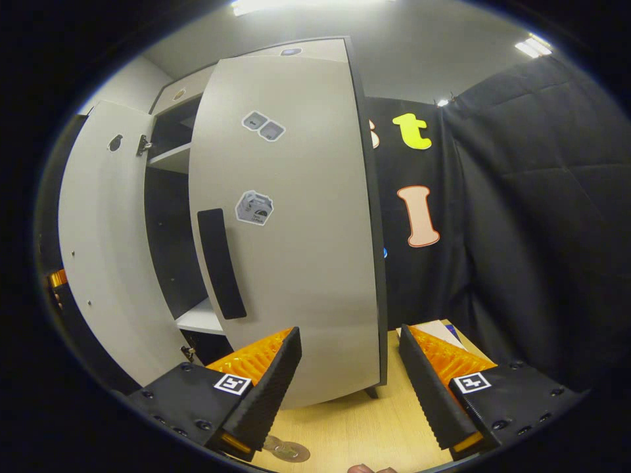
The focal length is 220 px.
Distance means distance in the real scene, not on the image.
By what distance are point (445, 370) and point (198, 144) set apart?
0.393 m

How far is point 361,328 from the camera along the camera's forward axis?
33.0 centimetres

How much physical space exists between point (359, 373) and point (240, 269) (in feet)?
1.107

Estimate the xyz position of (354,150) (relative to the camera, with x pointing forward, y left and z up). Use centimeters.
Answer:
(29.0, -5.5, 14.9)

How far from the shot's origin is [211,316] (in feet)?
1.580

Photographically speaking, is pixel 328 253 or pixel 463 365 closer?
pixel 463 365

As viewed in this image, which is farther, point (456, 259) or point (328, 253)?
point (456, 259)

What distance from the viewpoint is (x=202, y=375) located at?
6.5 centimetres

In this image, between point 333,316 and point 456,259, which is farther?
point 456,259

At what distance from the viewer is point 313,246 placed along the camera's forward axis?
304 millimetres

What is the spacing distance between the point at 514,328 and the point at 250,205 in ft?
3.550

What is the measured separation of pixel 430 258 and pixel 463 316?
0.440m

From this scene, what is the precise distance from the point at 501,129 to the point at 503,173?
0.767 ft

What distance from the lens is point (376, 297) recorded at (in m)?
0.324

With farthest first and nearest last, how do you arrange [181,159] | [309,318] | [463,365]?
[181,159], [309,318], [463,365]

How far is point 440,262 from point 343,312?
30.76 inches

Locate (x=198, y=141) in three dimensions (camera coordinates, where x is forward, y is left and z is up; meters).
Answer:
(0.259, 0.189, 0.165)

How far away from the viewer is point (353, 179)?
0.296 meters

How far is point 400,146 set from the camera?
909mm

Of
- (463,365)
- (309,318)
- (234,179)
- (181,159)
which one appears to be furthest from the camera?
(181,159)

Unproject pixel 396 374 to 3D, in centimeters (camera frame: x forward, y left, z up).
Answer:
(51.3, -24.7, -52.4)

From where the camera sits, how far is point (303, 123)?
0.278 m

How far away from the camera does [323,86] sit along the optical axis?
0.895ft
